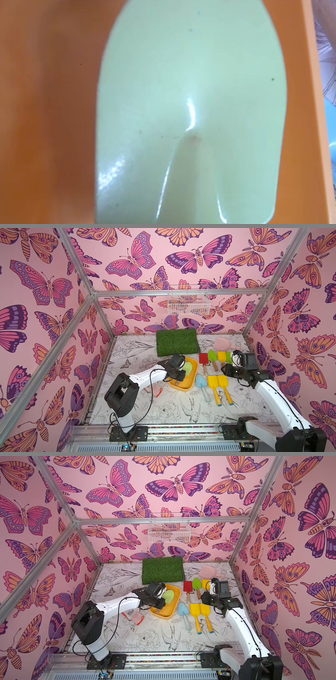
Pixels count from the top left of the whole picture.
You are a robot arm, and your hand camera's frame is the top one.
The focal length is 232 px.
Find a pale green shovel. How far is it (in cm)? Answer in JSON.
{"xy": [190, 84], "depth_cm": 7.4}
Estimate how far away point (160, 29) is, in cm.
7.1
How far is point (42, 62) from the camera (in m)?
0.138
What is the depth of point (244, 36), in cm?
7.5
